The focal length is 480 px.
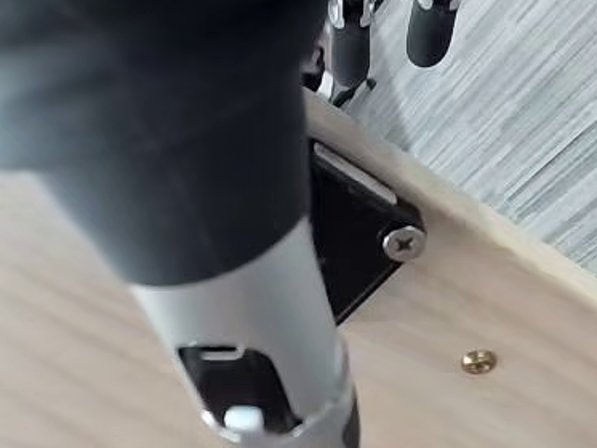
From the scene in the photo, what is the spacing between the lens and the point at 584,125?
131.7cm

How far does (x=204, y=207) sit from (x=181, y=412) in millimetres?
141

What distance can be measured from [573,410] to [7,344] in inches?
7.39

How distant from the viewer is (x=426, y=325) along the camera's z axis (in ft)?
0.467

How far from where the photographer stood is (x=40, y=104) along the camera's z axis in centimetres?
4.5

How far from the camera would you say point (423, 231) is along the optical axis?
12.6 cm

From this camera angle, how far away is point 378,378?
0.155m

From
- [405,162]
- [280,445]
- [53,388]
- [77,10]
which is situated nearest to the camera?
[77,10]

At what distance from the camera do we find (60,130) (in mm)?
47

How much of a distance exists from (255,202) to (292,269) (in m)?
0.012

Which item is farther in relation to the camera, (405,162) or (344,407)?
(405,162)

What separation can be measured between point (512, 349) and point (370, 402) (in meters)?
0.048

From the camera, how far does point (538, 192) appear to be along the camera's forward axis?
1343mm

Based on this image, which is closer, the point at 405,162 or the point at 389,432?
the point at 405,162

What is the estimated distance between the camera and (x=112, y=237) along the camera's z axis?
5.5 cm

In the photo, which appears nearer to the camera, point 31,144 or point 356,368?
point 31,144

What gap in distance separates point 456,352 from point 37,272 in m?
0.126

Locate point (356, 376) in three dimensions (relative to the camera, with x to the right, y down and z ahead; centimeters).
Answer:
(1.8, 4.8, 15.5)

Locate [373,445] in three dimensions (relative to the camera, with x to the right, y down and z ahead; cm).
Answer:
(2.7, 8.1, 17.9)

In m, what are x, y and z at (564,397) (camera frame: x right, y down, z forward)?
(0.087, 0.057, 0.162)

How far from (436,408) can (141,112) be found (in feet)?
0.485

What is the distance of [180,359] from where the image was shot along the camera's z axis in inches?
2.59

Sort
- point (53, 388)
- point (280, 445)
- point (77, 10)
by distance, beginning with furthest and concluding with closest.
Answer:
point (53, 388) → point (280, 445) → point (77, 10)
